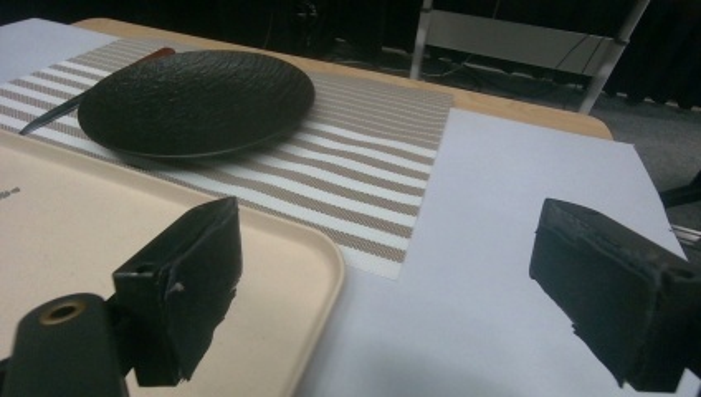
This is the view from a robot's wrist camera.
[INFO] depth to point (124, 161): 294 mm
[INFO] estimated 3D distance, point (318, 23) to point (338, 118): 1735 mm
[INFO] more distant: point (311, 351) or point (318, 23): point (318, 23)
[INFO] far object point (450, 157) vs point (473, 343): point (450, 157)
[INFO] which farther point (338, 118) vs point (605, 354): point (338, 118)
